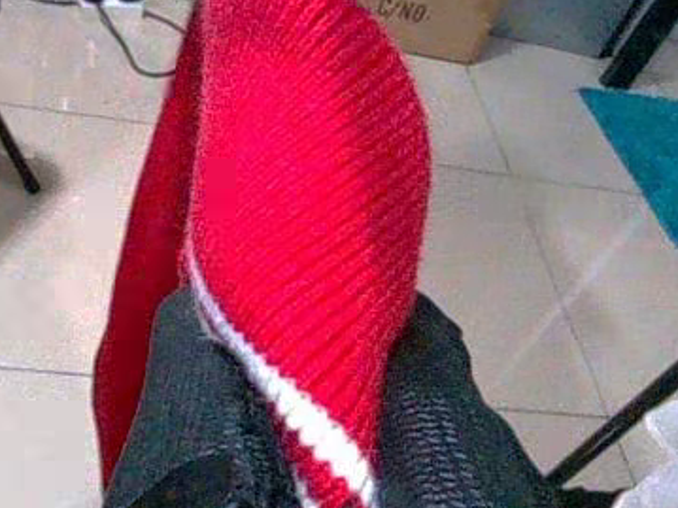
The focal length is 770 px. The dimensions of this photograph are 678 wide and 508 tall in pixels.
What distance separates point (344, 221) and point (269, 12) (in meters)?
0.020

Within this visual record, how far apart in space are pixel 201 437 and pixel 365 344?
1.5 centimetres

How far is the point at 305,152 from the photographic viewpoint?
0.064 metres

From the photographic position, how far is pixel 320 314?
62 mm

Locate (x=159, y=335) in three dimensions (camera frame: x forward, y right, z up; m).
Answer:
(0.067, -0.016, -0.007)

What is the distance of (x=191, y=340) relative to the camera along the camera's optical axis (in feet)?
0.212

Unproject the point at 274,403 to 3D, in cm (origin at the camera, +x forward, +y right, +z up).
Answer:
(6.1, -0.5, -1.2)

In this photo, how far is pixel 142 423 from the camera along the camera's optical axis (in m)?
0.060

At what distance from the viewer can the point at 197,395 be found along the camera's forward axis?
0.195ft

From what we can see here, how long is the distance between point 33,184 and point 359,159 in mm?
1151

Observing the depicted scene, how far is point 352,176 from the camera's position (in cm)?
6.3

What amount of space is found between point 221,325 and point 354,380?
1.2 cm

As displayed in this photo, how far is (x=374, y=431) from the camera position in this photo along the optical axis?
0.202ft

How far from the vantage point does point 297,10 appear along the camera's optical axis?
0.214 feet

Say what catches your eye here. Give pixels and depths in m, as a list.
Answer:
- red shirt [303, 157]: 0.064 m
